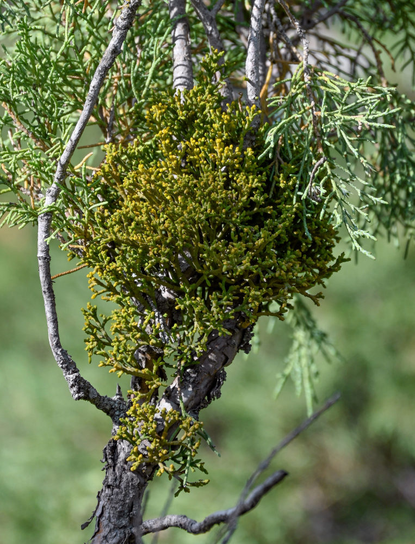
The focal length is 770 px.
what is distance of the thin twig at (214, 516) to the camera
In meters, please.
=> The camera is 0.241 m from the thin twig at (214, 516).
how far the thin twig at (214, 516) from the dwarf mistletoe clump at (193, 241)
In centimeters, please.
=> The distance is about 9.0 cm.
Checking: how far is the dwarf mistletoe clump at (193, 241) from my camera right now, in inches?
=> Roughly 10.3 in from the viewpoint.
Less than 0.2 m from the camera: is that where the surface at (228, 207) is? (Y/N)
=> N
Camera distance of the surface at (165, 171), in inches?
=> Looks like 10.6 in.
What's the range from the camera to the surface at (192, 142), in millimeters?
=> Depth: 266 mm.
